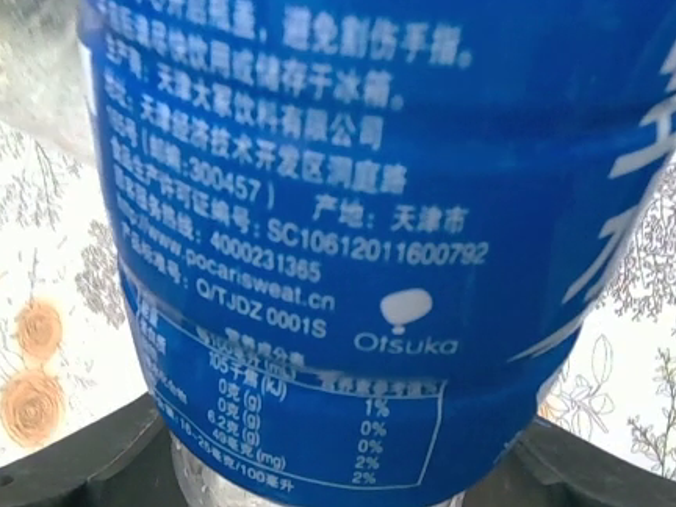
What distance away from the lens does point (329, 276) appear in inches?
2.11

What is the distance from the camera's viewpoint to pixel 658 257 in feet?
0.857

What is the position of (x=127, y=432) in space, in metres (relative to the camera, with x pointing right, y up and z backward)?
(-0.033, -0.028, -0.093)

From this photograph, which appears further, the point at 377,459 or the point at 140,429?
the point at 140,429

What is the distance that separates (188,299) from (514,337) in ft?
0.107

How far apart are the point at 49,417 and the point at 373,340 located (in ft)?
1.003

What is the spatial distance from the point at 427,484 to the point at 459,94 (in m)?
0.047

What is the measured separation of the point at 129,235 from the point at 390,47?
3.5 cm

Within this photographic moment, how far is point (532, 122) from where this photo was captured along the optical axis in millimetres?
48

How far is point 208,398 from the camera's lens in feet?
0.223

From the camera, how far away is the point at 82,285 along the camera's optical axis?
0.318 metres

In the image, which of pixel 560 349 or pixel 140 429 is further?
pixel 140 429

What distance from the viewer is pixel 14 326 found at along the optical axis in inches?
12.72

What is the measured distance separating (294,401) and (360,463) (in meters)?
0.012

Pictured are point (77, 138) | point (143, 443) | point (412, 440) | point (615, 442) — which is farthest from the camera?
point (615, 442)

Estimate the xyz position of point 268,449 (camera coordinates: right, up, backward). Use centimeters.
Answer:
(-0.8, -2.2, -6.8)

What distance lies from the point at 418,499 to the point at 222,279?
38 mm

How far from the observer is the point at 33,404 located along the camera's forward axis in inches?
12.35

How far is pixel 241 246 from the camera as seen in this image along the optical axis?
0.055 metres

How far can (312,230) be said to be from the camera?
5.2 centimetres

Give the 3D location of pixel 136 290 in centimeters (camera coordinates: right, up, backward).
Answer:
(-2.3, -0.4, -6.9)

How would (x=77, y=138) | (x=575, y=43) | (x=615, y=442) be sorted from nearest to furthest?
(x=575, y=43), (x=77, y=138), (x=615, y=442)

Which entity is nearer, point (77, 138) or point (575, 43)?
point (575, 43)
